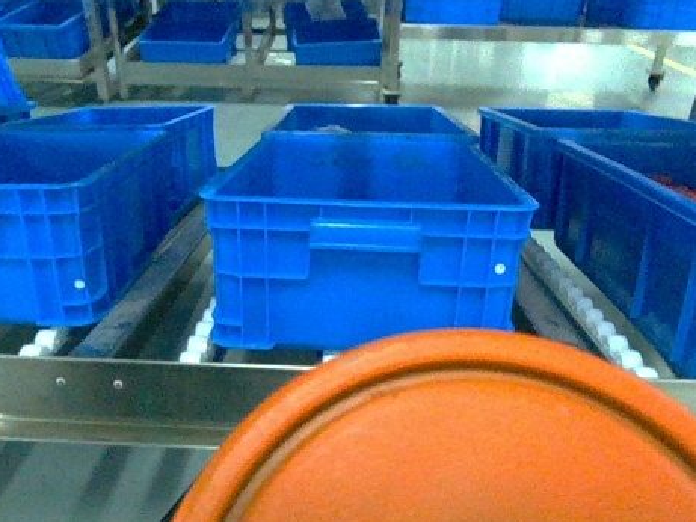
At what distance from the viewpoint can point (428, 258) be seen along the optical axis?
589 mm

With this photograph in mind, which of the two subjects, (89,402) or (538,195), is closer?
(89,402)

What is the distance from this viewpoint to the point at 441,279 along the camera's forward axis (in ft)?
1.964

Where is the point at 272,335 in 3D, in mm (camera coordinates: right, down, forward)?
(-79, 78, 629)

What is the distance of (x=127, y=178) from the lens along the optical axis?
2.544ft

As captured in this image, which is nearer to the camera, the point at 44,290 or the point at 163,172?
the point at 44,290

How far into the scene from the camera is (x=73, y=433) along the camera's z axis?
1.958ft

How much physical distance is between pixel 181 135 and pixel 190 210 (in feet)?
0.479

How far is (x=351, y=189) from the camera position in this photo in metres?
0.997

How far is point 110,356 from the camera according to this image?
1.907 feet

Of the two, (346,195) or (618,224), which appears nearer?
(618,224)

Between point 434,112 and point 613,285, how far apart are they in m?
0.734

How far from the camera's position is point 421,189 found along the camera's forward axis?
3.268ft

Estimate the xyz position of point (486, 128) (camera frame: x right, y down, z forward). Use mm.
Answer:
(303, -288, 1358)

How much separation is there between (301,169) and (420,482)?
91.7cm

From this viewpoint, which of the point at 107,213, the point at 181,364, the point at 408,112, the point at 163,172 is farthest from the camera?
the point at 408,112

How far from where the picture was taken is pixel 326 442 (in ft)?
0.315

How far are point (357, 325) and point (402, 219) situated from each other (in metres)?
0.124

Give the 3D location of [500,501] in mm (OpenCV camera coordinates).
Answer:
(23, 37, 92)

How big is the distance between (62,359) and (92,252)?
146 millimetres

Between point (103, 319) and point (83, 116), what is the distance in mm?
921

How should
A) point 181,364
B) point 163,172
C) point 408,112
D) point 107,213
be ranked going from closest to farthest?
point 181,364, point 107,213, point 163,172, point 408,112

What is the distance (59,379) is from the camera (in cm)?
56.9
